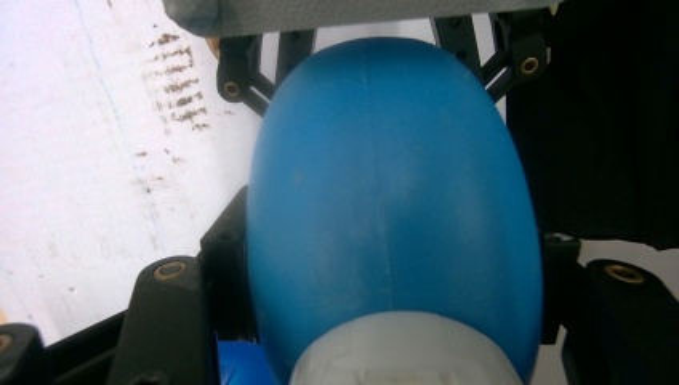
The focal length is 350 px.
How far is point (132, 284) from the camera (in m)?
0.334
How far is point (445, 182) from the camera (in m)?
0.067
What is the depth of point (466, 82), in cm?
7.8
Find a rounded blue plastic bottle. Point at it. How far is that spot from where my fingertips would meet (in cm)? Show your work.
Where the fingertips would meet: pixel (369, 216), depth ≈ 11.4 cm
Rounded blue plastic bottle: pixel (393, 222), depth ≈ 6.6 cm
Ahead = object depth - fingertip depth = 6.6 - 11.4 = -4.8 cm
Right of the fingertips ≈ 0.0 cm
Down from the fingertips ≈ -0.2 cm
Straight-line distance = √(ahead² + right² + down²) = √((-4.8)² + 0.0² + (-0.2)²) = 4.8 cm
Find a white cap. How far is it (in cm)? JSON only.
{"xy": [402, 348], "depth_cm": 5.4}
